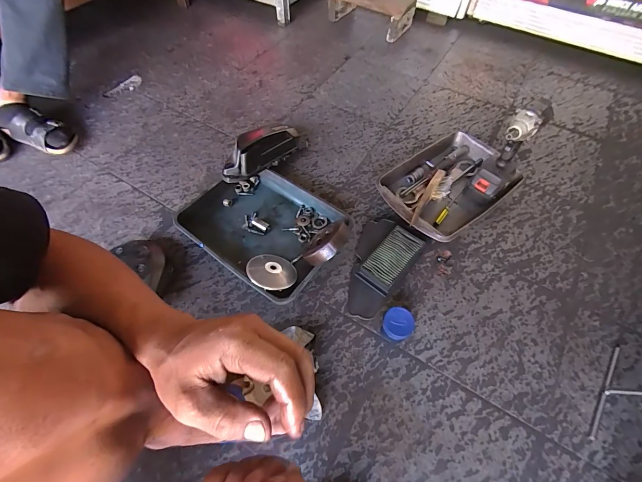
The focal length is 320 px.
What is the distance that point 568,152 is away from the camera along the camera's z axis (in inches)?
36.52

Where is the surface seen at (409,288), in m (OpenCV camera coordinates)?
(0.198, 0.105, 0.707)

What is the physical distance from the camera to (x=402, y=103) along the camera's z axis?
3.417 ft

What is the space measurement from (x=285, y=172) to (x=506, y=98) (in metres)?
0.80

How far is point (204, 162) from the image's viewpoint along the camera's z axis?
35.31 inches

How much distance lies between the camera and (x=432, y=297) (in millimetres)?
695

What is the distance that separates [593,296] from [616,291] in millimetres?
58

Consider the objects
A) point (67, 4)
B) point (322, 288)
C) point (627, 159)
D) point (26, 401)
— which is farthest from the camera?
point (67, 4)

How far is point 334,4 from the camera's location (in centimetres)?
125.7

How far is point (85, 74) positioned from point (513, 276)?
152.6cm

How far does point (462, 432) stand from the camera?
1.842 feet

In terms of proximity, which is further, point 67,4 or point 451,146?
point 67,4

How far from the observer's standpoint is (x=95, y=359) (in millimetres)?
207

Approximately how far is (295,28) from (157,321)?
1369mm

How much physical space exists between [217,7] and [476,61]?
3.520 feet

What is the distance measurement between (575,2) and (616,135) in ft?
1.67

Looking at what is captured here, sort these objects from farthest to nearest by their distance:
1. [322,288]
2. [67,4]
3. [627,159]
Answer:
[67,4] > [627,159] > [322,288]

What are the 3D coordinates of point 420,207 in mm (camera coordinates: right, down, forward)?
(235, -78, 747)

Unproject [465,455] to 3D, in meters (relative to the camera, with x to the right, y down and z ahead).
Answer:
(0.248, 0.368, 0.544)

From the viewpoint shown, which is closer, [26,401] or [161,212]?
[26,401]

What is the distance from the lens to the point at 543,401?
59.0 centimetres

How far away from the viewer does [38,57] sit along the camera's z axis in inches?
33.15

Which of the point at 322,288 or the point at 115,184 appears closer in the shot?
the point at 322,288
